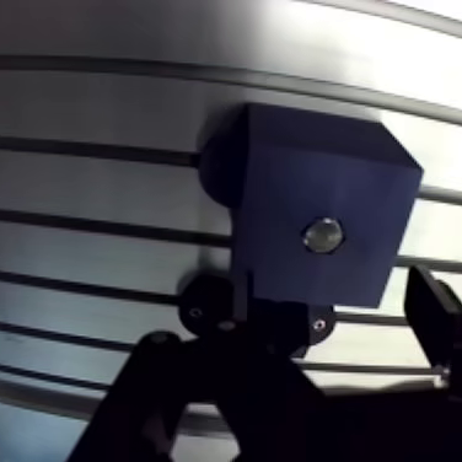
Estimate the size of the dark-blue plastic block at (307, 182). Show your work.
Real size: about 9.4 cm
Opposite edges: (288, 301), (319, 113)
Size in the image = sqrt((319 - 288)^2 + (301 - 113)^2) = 191 px
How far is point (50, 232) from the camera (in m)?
0.284
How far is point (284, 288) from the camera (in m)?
0.218
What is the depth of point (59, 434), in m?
0.372
